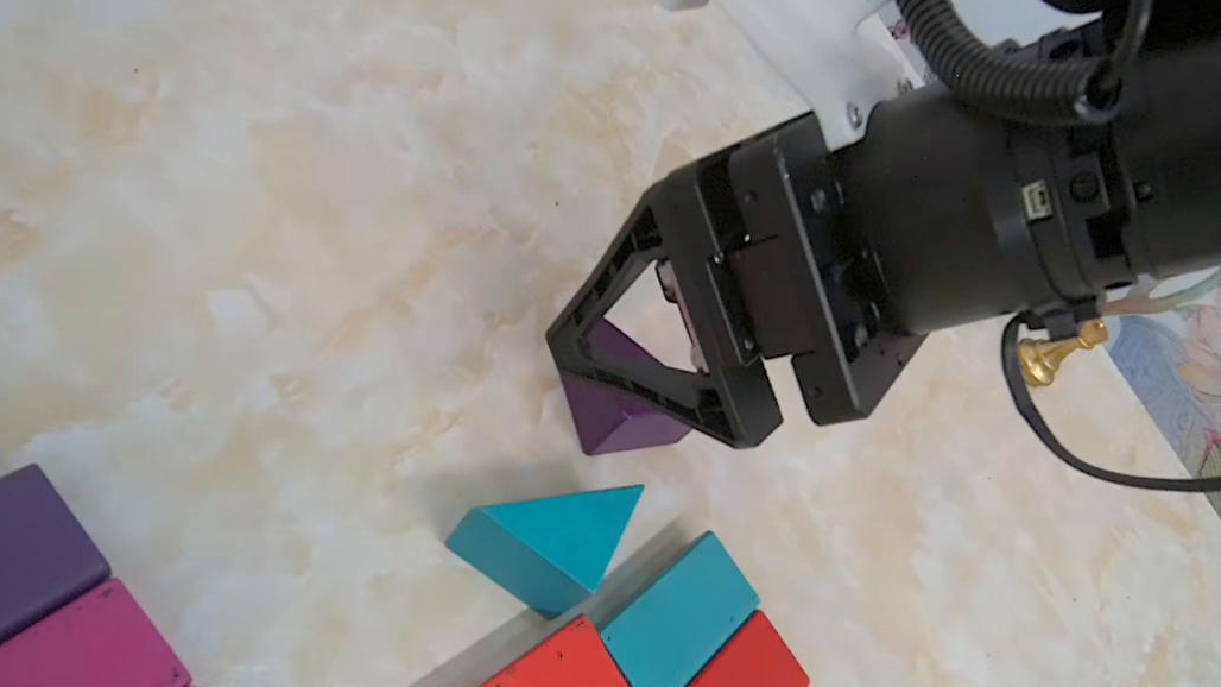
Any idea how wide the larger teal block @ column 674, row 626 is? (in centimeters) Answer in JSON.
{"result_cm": 3.0}

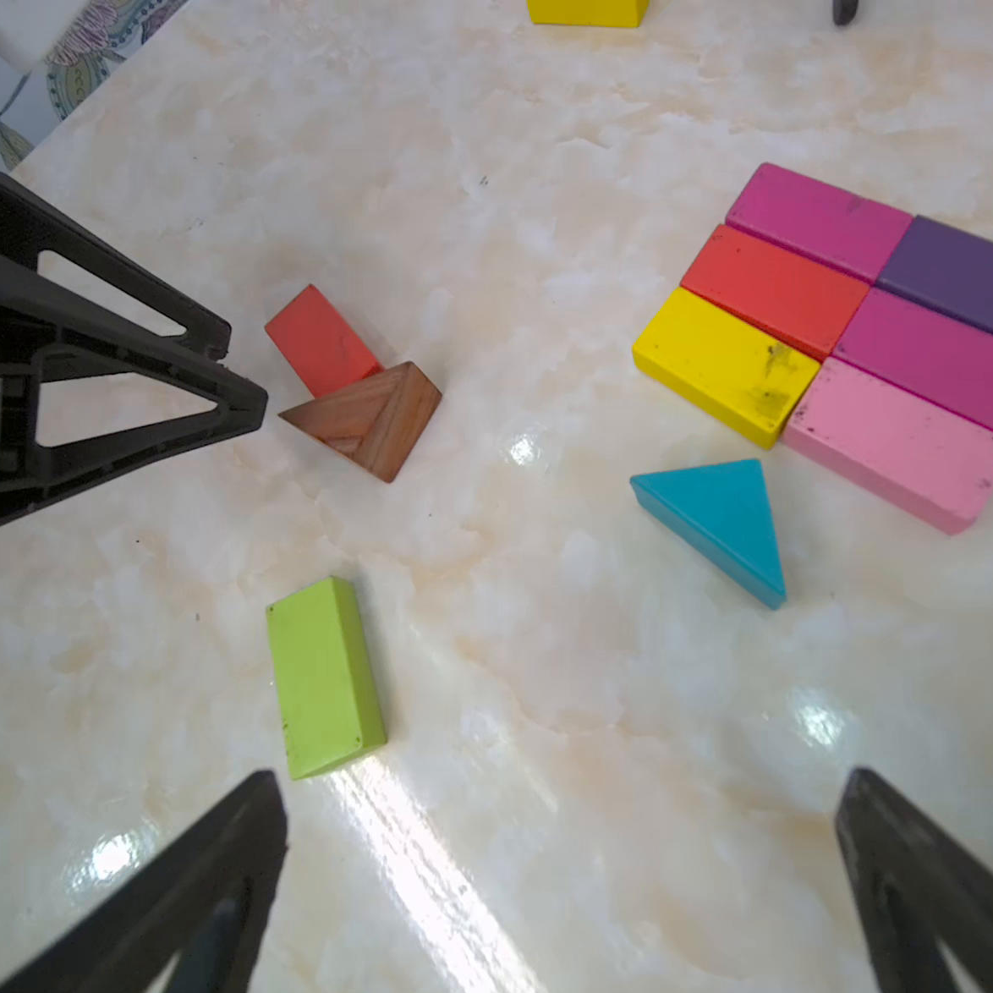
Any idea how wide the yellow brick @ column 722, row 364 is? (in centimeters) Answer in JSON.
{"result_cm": 3.2}

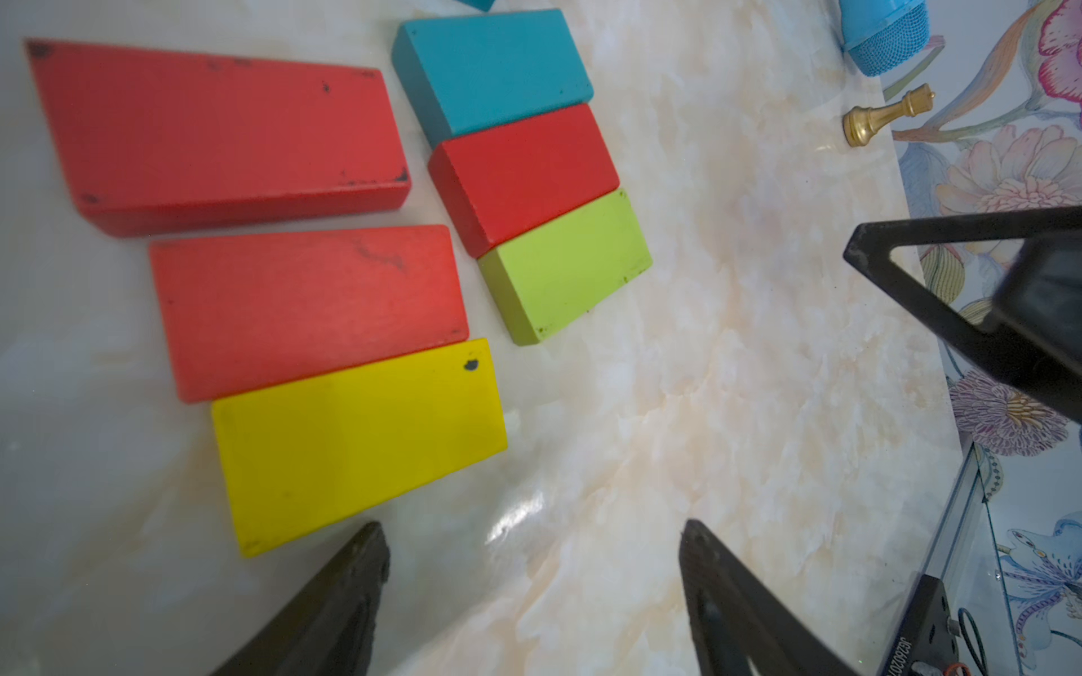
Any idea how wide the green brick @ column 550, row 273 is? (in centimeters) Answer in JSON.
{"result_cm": 2.8}

